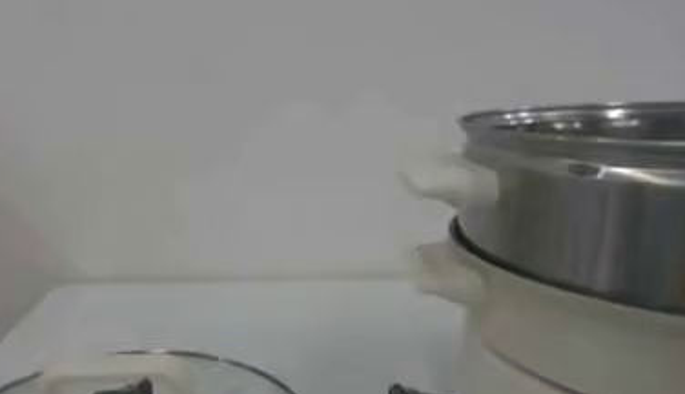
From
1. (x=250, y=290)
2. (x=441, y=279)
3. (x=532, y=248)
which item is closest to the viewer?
(x=532, y=248)

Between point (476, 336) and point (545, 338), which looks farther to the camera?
point (476, 336)

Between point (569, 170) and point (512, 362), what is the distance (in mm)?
116

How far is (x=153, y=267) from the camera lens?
0.750 meters

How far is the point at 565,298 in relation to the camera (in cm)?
30.7

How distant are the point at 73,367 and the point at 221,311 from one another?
28.8cm

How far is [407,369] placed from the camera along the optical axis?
1.768 feet

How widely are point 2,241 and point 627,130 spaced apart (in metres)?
0.707

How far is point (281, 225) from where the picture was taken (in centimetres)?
75.4

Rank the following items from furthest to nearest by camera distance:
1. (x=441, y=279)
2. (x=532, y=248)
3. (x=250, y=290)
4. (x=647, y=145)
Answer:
(x=250, y=290), (x=441, y=279), (x=532, y=248), (x=647, y=145)

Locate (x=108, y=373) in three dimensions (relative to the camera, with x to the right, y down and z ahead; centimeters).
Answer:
(-15.1, 11.3, 36.2)

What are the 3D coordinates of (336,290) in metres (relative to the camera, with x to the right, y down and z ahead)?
(-0.010, 0.112, 0.716)

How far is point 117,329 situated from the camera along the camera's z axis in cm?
60.7

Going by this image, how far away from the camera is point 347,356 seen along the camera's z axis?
56.0cm

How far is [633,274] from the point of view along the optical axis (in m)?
0.289

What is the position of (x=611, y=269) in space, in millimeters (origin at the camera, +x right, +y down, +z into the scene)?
(122, 34, 294)

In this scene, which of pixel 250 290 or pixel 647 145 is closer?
pixel 647 145

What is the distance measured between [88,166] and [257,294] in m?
0.267

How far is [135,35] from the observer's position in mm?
692

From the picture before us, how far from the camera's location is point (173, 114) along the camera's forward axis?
2.343 ft

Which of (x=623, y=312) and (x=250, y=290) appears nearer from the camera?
(x=623, y=312)

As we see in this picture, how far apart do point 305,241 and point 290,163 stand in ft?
0.332
